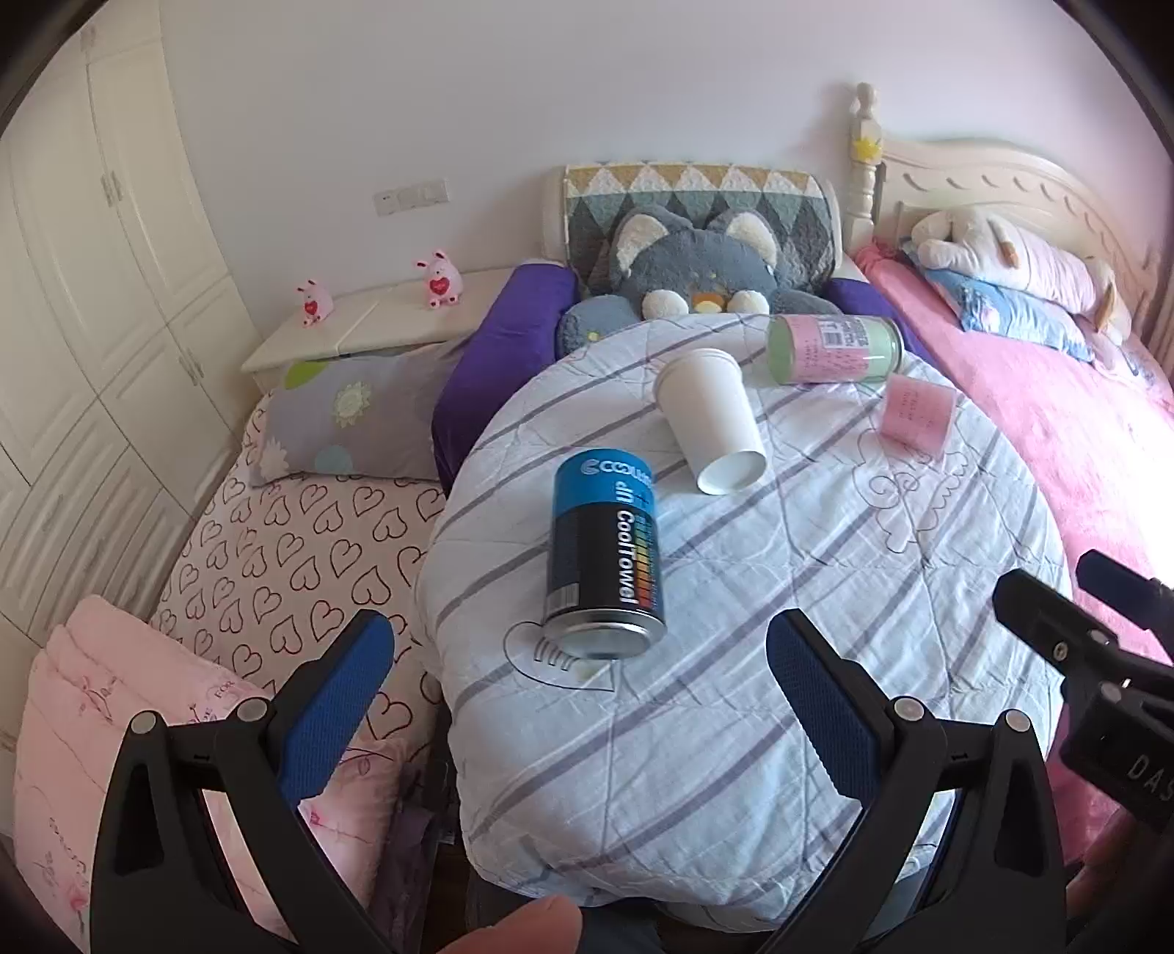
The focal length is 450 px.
Question: To switch this shot from landscape to portrait, suppose you rotate it a quarter turn to the right, clockwise. Would the pink cup located at (919, 409) then sit below or above the grey plush toy?
[A] below [B] above
Answer: A

Question: If the pink cup located at (919, 409) and the grey plush toy got mixed up and traded places, where would the grey plush toy sit relative to the pink cup located at (919, 409) afterward, left or right?
[A] right [B] left
Answer: A

Question: Someone ordered these by distance from the lens, farthest first: the white paper cup located at (698, 389), then the grey plush toy. Is that wrong or correct?
[A] correct [B] wrong
Answer: B

Question: For an observer way out past the grey plush toy and the white paper cup located at (698, 389), facing the camera, which would be the foreground object, the grey plush toy or the white paper cup located at (698, 389)?
[A] the grey plush toy [B] the white paper cup
Answer: A

